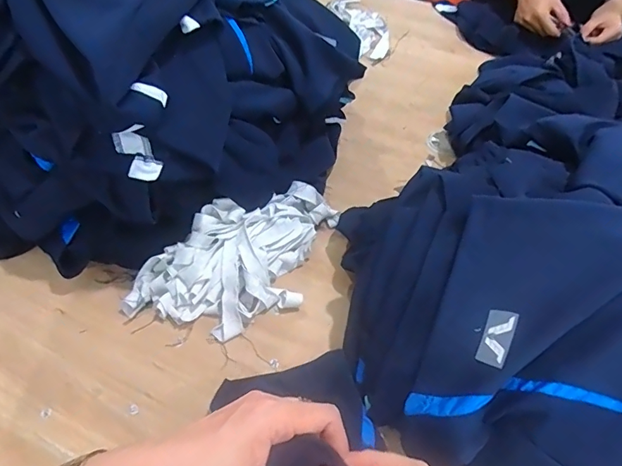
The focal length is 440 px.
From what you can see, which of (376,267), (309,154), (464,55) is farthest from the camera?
(464,55)

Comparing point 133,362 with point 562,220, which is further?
point 133,362

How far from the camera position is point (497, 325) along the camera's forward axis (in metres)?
0.421

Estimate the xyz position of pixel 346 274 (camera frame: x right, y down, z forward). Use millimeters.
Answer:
(47, 56, 602)

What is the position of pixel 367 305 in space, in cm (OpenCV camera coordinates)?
(6.0, 7.8, 48.2)

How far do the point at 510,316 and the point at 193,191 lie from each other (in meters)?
0.359

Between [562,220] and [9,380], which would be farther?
[9,380]

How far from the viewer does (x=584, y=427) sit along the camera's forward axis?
38.6 centimetres

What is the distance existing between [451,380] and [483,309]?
7.3 cm

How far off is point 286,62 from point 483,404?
0.466 m

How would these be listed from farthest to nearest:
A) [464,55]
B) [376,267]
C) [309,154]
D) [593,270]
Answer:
1. [464,55]
2. [309,154]
3. [376,267]
4. [593,270]

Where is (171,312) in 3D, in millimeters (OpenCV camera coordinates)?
(-171, 98, 540)

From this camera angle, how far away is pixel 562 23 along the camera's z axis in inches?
35.40

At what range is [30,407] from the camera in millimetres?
473

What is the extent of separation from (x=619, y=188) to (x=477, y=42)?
23.81 inches

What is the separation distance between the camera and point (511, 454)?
391mm

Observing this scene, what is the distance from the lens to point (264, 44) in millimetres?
569

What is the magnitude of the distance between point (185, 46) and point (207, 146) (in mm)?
111

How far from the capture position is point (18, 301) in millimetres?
551

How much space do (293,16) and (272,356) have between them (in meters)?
0.466

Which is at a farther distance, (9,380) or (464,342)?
(9,380)

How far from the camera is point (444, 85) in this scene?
2.790 ft

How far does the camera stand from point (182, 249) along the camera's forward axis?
55.1 centimetres
